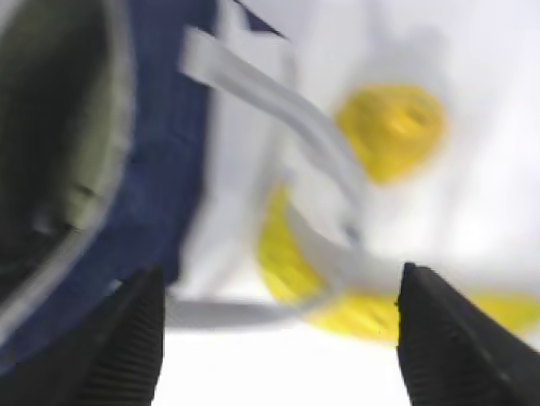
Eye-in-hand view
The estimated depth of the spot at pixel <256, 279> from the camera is 13.6 in.
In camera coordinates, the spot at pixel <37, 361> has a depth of 3.2 in.
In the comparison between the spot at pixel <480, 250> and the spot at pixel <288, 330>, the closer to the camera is the spot at pixel <480, 250>.
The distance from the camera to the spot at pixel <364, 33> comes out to 12.8 in.
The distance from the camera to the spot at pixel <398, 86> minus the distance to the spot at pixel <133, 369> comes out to 8.5 in.
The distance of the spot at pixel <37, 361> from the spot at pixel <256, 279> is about 10.5 in.
